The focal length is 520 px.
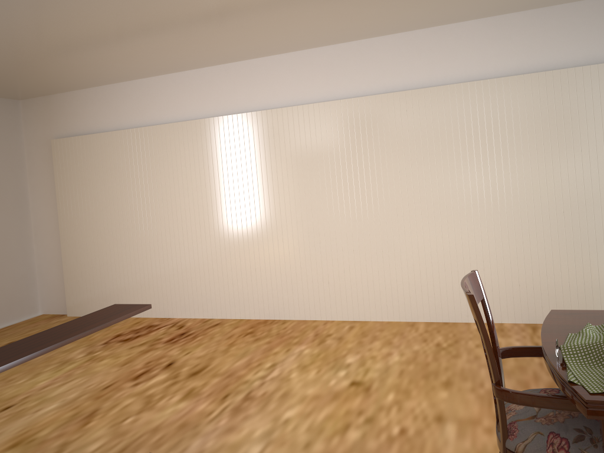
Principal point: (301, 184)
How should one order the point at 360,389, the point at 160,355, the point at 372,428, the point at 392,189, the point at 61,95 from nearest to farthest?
the point at 372,428
the point at 360,389
the point at 160,355
the point at 392,189
the point at 61,95

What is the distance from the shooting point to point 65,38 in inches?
149

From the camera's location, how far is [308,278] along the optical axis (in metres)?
4.73

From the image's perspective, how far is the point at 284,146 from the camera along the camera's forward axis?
4761 mm

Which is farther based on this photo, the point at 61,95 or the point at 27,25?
the point at 61,95

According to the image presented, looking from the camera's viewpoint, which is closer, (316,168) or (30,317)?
(316,168)

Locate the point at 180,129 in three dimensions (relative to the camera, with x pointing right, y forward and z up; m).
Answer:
(-1.20, 5.13, 0.54)

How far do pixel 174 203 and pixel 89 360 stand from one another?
5.42 ft

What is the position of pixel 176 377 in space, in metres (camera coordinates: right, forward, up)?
(-0.87, 3.60, -1.33)

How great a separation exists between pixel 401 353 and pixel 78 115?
13.7ft

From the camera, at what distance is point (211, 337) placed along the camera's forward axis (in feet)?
14.7

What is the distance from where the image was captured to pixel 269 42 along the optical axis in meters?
4.36

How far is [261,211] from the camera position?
16.0 feet

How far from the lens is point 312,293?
15.5 feet

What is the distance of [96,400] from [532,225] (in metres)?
3.37

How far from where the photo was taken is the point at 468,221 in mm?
4232

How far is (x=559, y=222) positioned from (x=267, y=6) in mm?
2708

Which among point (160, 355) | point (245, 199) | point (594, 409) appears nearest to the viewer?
point (594, 409)

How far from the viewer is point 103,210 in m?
5.50

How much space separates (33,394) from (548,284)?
12.5ft

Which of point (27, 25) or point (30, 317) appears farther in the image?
point (30, 317)

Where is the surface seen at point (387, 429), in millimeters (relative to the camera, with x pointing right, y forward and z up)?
(429, 2626, -1231)

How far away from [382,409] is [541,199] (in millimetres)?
2156
